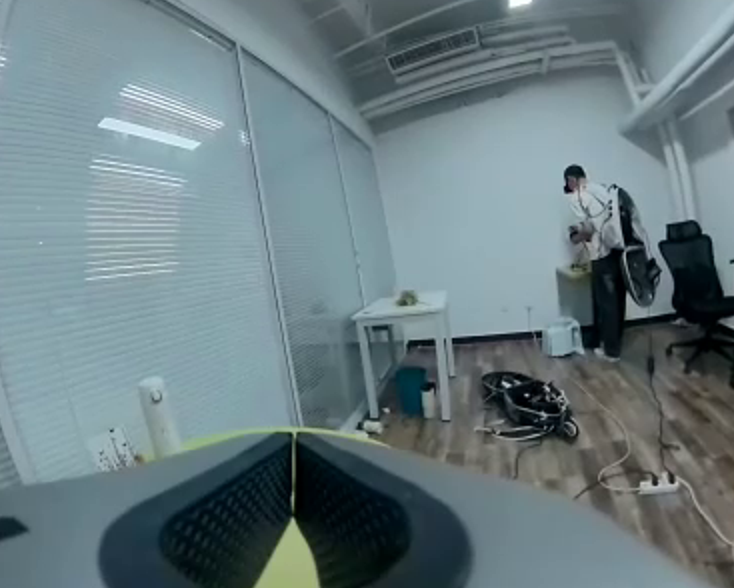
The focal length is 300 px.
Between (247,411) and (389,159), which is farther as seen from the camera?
(389,159)

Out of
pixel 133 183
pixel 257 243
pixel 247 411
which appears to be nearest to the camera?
pixel 133 183

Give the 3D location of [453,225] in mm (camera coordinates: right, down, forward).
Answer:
(933, -727, 3229)

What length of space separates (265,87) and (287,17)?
999mm

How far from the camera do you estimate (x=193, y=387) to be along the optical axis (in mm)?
852

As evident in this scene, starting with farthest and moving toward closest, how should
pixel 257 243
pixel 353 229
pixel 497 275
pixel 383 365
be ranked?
pixel 497 275, pixel 383 365, pixel 353 229, pixel 257 243

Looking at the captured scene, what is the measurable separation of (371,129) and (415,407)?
2946 millimetres

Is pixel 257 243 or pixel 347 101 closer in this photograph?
pixel 257 243

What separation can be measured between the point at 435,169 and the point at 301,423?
9.441 feet

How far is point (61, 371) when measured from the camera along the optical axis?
0.47m

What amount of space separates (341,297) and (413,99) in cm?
231.4

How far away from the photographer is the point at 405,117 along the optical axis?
3192 millimetres

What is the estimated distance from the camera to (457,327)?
339.9 centimetres

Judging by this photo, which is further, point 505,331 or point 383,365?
point 505,331

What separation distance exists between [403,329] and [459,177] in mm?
1774

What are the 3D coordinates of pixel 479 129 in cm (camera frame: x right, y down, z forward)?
(125.5, -172.1, 299.3)

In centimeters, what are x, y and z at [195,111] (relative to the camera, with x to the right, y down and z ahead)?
(-65.0, -73.9, 94.4)

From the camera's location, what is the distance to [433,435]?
1.78 metres

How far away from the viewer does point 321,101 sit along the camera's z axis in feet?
6.73

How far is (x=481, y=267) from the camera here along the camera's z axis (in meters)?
3.23

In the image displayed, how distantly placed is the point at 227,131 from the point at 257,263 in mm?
610

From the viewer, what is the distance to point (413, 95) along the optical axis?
9.169 ft

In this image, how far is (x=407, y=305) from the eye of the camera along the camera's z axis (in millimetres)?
2075
